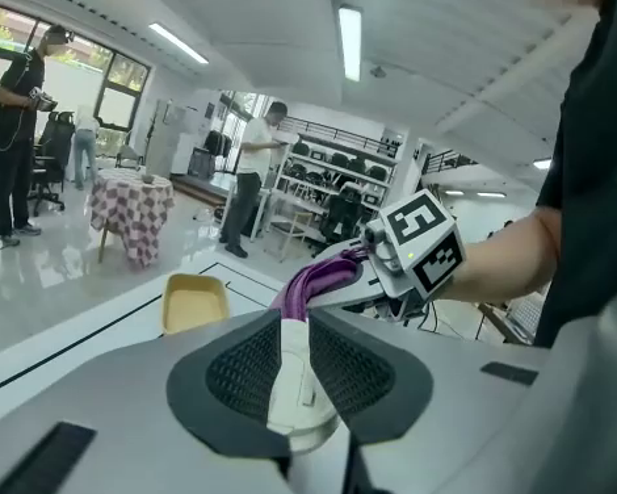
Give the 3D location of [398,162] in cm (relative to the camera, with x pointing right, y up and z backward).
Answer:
(175.7, 158.0, -344.9)

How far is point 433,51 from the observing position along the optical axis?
1.438 meters

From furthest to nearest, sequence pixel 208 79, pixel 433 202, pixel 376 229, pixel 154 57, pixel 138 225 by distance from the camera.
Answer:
pixel 208 79 > pixel 154 57 > pixel 138 225 > pixel 376 229 > pixel 433 202

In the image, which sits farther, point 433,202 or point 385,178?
point 385,178

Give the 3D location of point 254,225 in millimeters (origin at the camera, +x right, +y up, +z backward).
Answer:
(-809, 312, -2876)

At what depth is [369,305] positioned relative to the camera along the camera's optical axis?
0.225 m

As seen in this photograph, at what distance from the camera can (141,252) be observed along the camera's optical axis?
4.451 feet

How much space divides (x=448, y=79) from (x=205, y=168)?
6.246 metres

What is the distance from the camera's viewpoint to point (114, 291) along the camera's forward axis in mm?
1112

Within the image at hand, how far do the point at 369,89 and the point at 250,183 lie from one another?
9.377 ft

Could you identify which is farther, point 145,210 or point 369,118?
point 369,118

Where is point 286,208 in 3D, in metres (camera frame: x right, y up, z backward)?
(-0.453, 0.810, -4.104)

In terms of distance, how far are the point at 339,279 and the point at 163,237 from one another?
2559 mm

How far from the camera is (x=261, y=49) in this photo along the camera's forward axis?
89.31 inches

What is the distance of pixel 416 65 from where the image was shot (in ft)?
5.891

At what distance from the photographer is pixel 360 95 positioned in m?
3.145

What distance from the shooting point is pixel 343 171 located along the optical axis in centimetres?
331.3

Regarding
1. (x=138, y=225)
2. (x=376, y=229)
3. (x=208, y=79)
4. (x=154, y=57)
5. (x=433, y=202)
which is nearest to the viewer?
(x=433, y=202)

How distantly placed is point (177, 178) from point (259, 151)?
12.002 feet

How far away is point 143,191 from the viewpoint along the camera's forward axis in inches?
44.85

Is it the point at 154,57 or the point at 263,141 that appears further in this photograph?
the point at 154,57

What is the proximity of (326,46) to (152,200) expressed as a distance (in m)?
2.948

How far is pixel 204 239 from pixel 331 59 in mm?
3287
